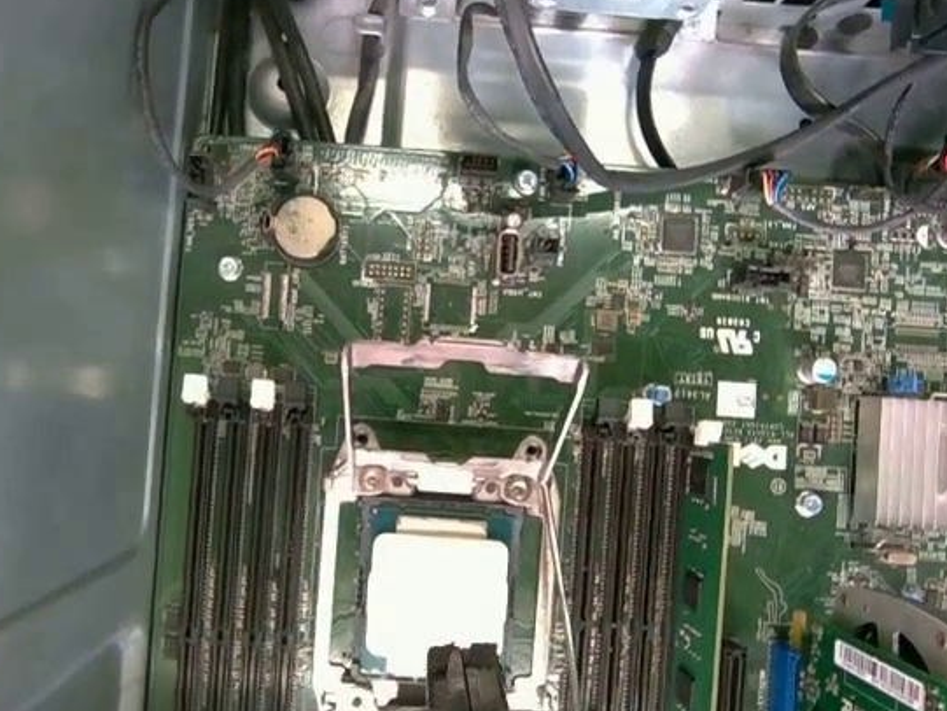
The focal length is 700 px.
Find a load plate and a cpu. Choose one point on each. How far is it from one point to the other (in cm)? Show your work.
Load plate: pixel (469, 380), depth ≈ 22.6 cm
Cpu: pixel (434, 598), depth ≈ 21.6 cm
Offset in the image plane ≈ 6.8 cm
Depth offset = 22.6 - 21.6 = 1.0 cm
Straight-line distance = √(offset in the image plane² + depth offset²) = √(6.8² + 1.0²) = 6.9 cm
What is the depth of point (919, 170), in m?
0.227
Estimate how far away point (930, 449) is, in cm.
21.7
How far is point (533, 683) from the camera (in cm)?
22.3
